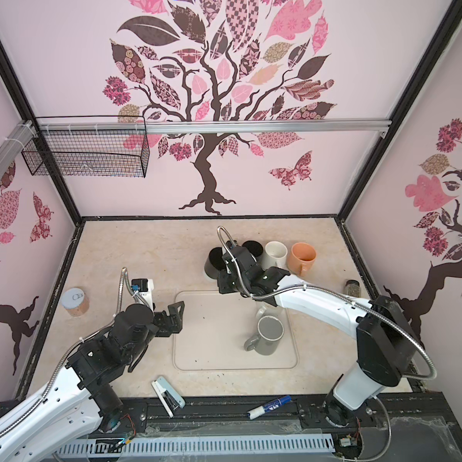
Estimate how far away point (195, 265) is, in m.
1.083
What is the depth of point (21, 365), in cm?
88.2
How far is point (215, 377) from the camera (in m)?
0.820
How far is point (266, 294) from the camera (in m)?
0.621
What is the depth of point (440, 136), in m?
0.782
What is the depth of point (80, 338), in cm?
55.3
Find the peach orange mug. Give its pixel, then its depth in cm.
(301, 261), 98.6 cm
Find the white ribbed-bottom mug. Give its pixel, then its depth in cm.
(275, 254), 107.7 cm
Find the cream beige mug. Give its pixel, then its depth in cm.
(270, 315), 81.9 cm
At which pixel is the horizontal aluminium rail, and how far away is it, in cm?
(237, 126), 95.4 cm
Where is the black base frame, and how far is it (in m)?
(412, 430), 0.732 m
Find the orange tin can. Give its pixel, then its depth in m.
(75, 300), 0.919 m
